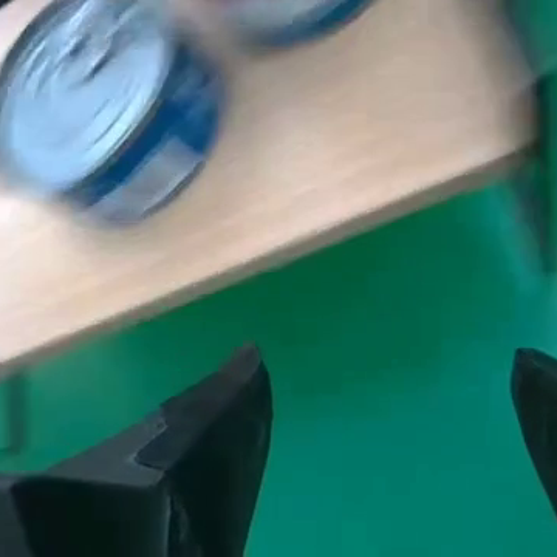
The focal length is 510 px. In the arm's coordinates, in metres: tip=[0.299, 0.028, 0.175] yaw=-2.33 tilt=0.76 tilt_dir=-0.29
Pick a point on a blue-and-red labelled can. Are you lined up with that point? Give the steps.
Blue-and-red labelled can: at (105, 102)
Going straight down, the gripper lands at: (503, 410)
Offset right in the image ≈ -0.097 m
Offset up in the image ≈ 0.092 m
Image right, in the arm's axes = (cos(yaw), sin(yaw)) = (cos(-2.33), sin(-2.33)) = (-0.688, -0.725)
Image up, in the arm's axes = (-sin(yaw), cos(yaw)) = (0.725, -0.688)
Move = offset right * image right + offset up * image up = -0.097 * (-0.688, -0.725) + 0.092 * (0.725, -0.688) = (0.133, 0.007) m
New position = tip + move = (0.299, 0.028) + (0.133, 0.007) = (0.432, 0.035) m
Length of the move = sqrt(0.133^2 + 0.007^2) = 0.133 m
Lined up (within 0.02 m)? 0.133 >= 0.02, so no
